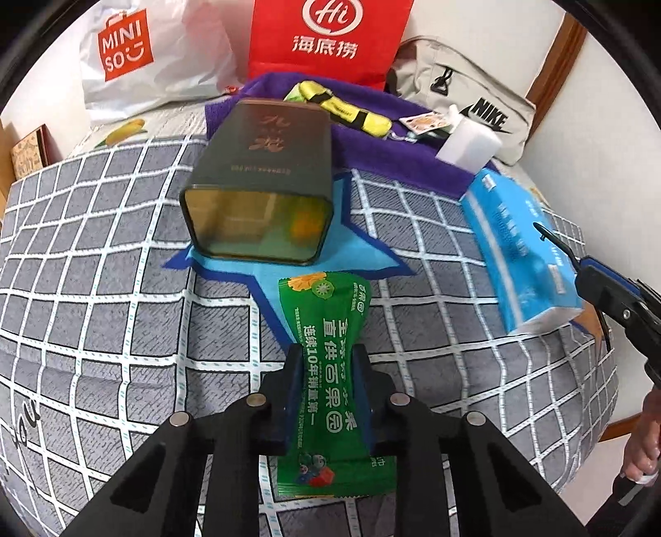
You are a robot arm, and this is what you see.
Question: Camera distance of the dark tin at pixel 265,186, in inches? A rough figure will do.
Answer: 4 inches

Question: Depth check: is the green sachet at pixel 331,372 in front of the spot at 152,163 from the camera's point of view? True or false?
Answer: True

Question: I'm checking: the spot at 277,391 further than 6 inches from the camera? True or false?
Answer: False

Question: What depth does the camera see the spot at 138,345 at, in inches? A rough figure will do.
Answer: 4 inches

Question: Tell me how far into the scene the spot at 489,110 sits, measured from the camera. [inches] A rough figure will do.
Answer: 12 inches

Question: Please tell me the depth of the spot at 505,415 as seen from the camera. [inches] A rough figure will do.
Answer: 5 inches

Question: Estimate the distance that separates the green sachet at pixel 331,372 and the dark tin at pixel 265,186. [inches] A rough figure will do.
Answer: 4 inches

Question: What's the z-distance of the spot at 293,371 from the camera, in inches? A rough figure will do.
Answer: 4 inches

